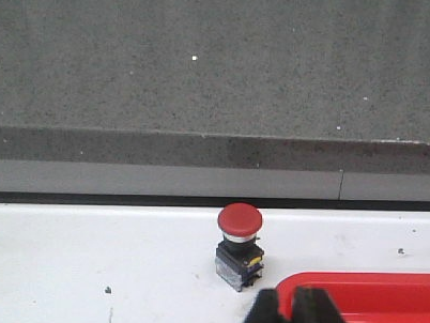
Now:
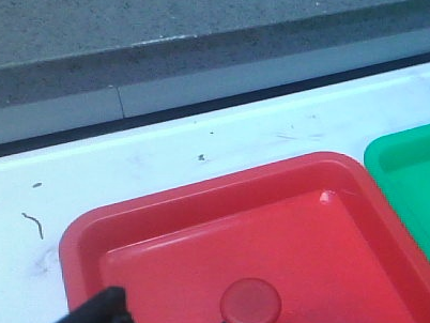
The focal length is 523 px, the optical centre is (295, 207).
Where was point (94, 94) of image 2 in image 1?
[324, 174]
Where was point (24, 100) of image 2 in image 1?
[270, 166]
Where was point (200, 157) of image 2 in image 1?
[400, 250]
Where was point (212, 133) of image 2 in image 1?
[414, 231]
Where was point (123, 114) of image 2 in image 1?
[339, 196]
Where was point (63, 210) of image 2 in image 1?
[274, 266]
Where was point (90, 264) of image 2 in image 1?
hidden
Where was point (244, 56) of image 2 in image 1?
out of view
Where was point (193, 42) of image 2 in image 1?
[424, 148]
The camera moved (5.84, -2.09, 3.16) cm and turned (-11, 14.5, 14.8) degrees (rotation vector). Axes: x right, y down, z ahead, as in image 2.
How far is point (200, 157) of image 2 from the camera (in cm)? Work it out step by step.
In image 1: (400, 250)
Lens distortion: small
Without the rotation = (400, 250) rotated by (11, -14.5, -14.8) degrees = (262, 139)
Parallax in x = 262 − 200 = 62 px
Pixels from centre = 262 − 295 = -33 px
Depth = (focal length × move right − pixels from centre × move ahead) / parallax = (523 × 5.84 − (-33) × 3.16) / 62 = (3054.32 − (-104.28)) / 62 = 3158.6 / 62 = 50.9 cm
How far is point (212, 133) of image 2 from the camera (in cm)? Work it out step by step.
In image 1: (414, 231)
Lens distortion: small
Without the rotation = (414, 231) rotated by (11, -14.5, -14.8) degrees = (271, 117)
Parallax in x = 271 − 212 = 59 px
Pixels from centre = 271 − 295 = -24 px
Depth = (focal length × move right − pixels from centre × move ahead) / parallax = (523 × 5.84 − (-24) × 3.16) / 59 = (3054.32 − (-75.84)) / 59 = 3130.16 / 59 = 53.1 cm
